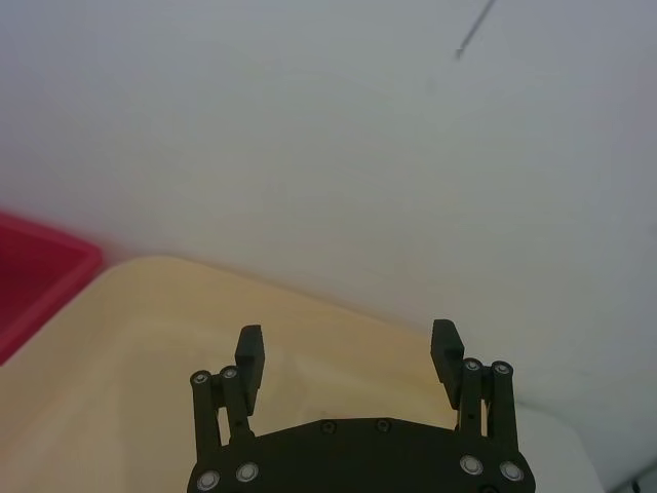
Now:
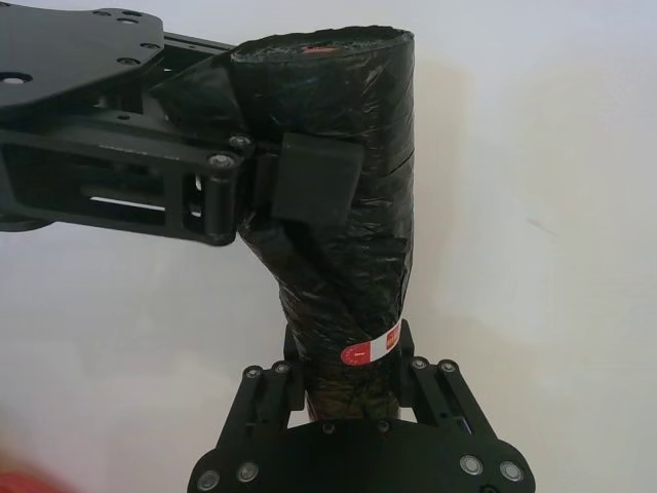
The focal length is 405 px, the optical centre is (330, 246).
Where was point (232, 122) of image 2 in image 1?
moved
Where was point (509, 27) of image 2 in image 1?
out of view
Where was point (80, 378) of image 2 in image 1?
out of view
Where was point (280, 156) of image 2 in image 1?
moved
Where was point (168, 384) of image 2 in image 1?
[37, 69]
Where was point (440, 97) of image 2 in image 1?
out of view
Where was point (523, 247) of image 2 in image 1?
out of view
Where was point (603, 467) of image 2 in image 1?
[351, 24]
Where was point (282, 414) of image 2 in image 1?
on the gripper
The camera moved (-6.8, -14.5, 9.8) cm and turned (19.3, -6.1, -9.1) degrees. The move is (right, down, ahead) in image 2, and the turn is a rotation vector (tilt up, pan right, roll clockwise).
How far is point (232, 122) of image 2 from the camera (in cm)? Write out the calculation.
Same point in image 1: it moved, so can't triangulate
Estimated depth ≈ 9.4 cm
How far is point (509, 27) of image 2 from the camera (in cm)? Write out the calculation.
Same point in image 1: out of view, so can't triangulate
Estimated depth ≈ 14.9 cm
